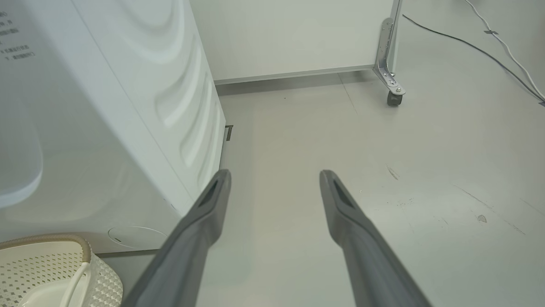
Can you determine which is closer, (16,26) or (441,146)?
(16,26)

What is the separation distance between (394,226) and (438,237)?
0.088m

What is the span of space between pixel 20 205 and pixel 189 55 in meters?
0.429

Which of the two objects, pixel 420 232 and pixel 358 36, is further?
pixel 358 36

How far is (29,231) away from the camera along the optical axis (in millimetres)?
379

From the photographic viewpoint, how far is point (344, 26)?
79.4cm

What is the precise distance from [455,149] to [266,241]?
59.4 centimetres

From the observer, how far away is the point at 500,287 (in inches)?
15.25

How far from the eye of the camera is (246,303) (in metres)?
0.409

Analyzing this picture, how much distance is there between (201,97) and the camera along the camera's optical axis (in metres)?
0.593

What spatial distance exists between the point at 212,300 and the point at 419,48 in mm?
1378

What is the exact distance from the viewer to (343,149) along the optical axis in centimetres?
69.4

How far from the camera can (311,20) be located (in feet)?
2.543

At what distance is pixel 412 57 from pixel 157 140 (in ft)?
3.909

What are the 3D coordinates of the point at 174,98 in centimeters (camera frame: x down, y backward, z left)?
(-10.3, -42.7, 18.4)

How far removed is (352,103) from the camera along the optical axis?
0.861 m

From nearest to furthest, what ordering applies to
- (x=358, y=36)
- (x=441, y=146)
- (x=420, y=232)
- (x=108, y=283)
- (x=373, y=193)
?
1. (x=108, y=283)
2. (x=420, y=232)
3. (x=373, y=193)
4. (x=441, y=146)
5. (x=358, y=36)

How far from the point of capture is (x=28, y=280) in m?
0.425

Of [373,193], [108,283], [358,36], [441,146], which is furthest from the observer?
[358,36]

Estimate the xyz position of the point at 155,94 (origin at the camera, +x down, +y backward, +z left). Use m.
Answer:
(-0.092, -0.354, 0.184)

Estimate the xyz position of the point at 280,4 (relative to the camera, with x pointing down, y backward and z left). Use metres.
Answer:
(-0.462, -0.741, -0.023)

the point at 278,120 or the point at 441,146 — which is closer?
the point at 441,146

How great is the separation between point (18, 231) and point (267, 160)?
57.2 centimetres
